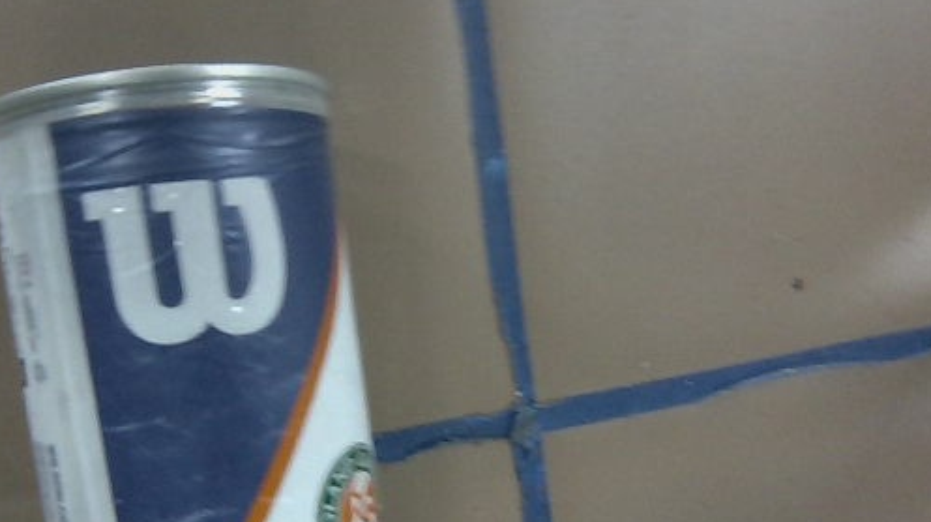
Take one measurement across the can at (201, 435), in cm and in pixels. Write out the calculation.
Physical size ~ 6.5 cm
Edges: (37, 458), (365, 414)
Size in pixels = sqrt((365 - 37)**2 + (458 - 414)**2) = 331 px
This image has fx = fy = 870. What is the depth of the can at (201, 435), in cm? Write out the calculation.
Distance from the camera = focal length * physical size / size in pixels = 870 * 6.5 / 331 = 17.1 cm
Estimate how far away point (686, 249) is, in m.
0.273
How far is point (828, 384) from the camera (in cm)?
29.2
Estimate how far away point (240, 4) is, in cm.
23.0
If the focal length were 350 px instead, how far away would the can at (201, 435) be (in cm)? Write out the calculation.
Distance from the camera = focal length * physical size / size in pixels = 350 * 6.5 / 331 = 6.9 cm
